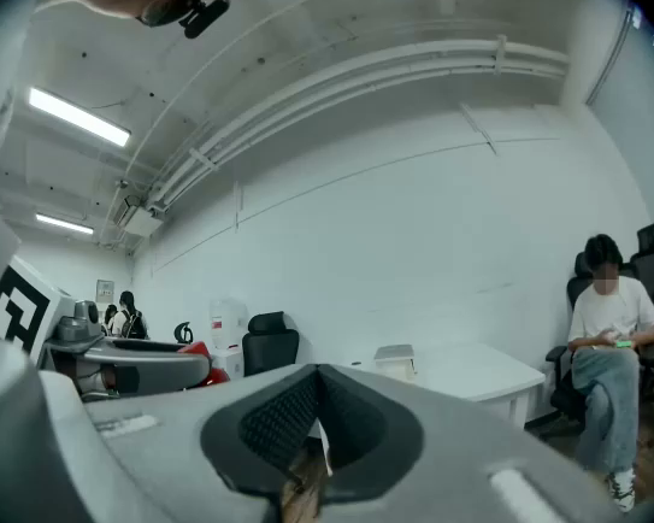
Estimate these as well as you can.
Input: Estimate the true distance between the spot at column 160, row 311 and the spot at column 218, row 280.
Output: about 1.7m
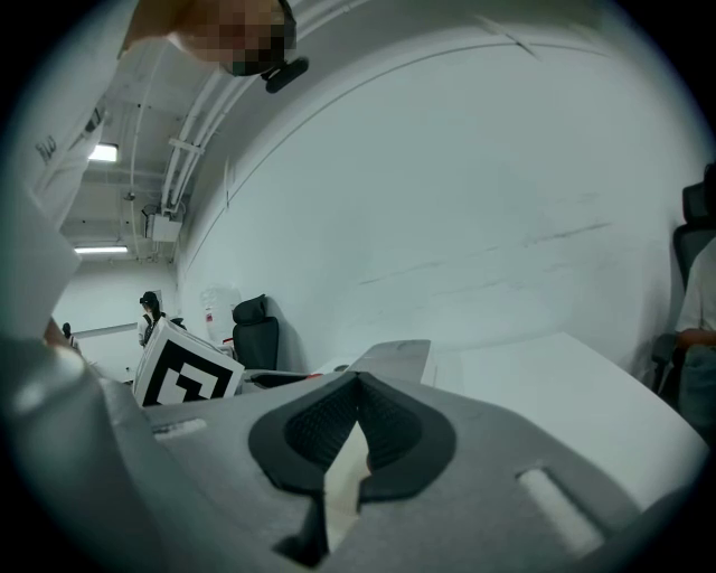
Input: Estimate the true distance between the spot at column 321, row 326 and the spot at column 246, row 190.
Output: about 1.2m
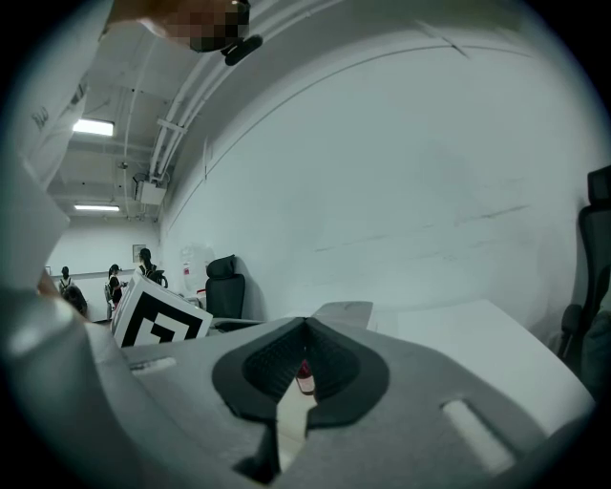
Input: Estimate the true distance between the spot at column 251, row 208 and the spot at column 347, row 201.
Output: about 0.6m
